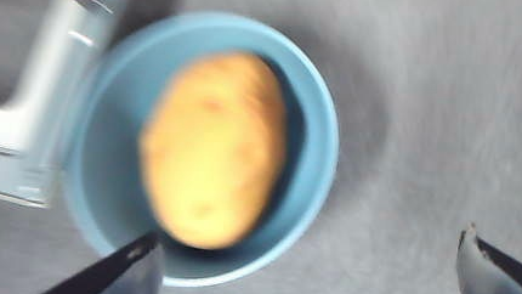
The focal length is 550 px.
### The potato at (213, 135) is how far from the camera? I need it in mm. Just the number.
240

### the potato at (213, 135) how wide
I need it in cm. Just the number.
6.7

